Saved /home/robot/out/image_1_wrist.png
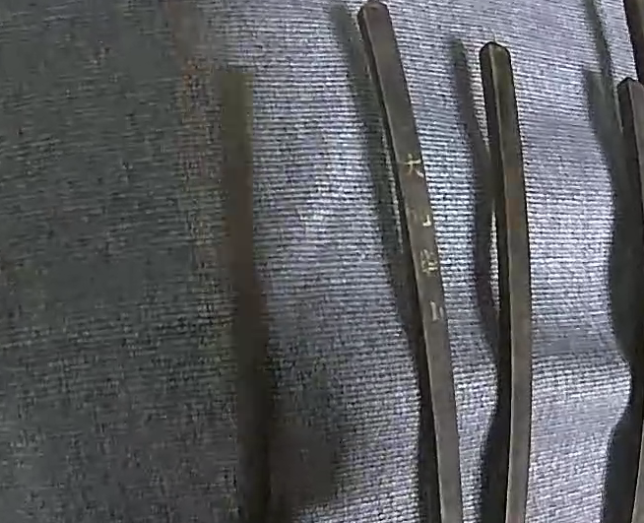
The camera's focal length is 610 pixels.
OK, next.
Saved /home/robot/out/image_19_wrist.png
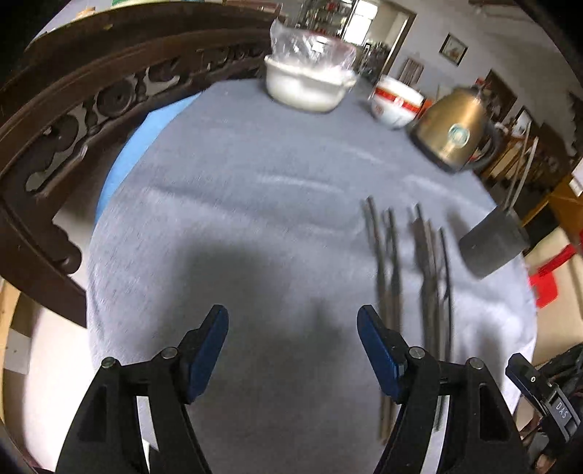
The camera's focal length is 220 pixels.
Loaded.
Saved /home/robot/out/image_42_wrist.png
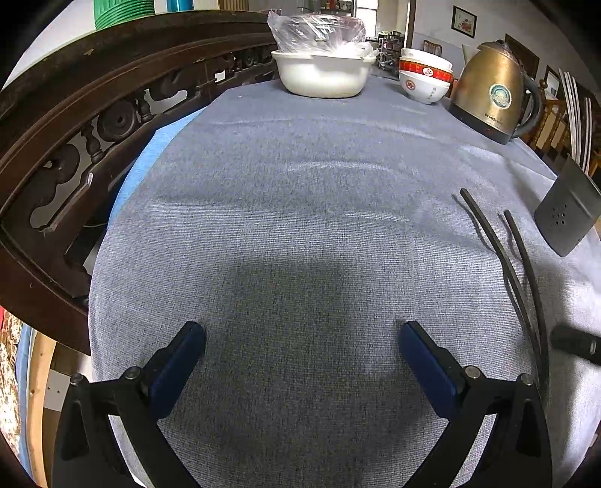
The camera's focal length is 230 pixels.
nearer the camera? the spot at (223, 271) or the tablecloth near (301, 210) spot at (223, 271)
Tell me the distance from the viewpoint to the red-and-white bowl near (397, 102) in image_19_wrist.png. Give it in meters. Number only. 0.368
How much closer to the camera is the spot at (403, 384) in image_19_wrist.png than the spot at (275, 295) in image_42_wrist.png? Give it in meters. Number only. 0.061
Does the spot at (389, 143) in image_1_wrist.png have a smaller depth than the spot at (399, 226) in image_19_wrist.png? yes
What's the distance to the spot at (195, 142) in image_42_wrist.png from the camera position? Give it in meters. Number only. 0.224
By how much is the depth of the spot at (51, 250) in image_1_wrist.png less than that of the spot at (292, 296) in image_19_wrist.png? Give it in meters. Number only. 0.072
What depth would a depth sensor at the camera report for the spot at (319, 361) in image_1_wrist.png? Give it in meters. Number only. 0.111
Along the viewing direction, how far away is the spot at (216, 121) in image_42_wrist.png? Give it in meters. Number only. 0.260
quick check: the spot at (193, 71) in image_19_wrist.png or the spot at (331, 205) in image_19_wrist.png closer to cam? spot at (331, 205) in image_19_wrist.png
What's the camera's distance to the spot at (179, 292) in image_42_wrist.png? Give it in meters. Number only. 0.123
